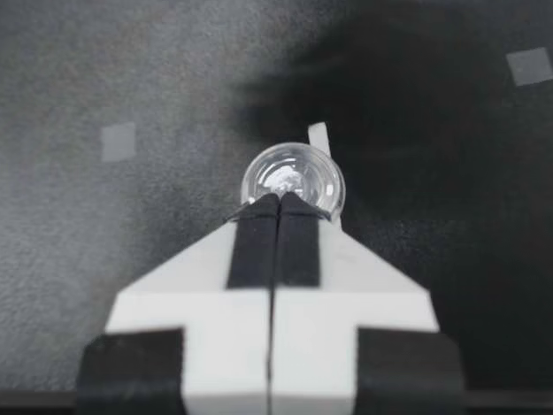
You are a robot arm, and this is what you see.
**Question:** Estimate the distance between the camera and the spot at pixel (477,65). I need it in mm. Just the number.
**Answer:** 288

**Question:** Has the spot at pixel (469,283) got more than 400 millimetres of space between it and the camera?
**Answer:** No.

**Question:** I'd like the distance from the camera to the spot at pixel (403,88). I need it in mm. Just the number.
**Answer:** 292

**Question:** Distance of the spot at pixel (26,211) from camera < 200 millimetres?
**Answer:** No.

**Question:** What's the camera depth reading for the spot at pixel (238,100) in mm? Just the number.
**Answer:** 305

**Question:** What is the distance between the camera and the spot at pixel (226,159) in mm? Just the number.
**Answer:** 294

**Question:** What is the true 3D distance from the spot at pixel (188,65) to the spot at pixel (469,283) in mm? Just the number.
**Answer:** 189

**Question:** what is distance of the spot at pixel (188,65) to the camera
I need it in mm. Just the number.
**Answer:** 317

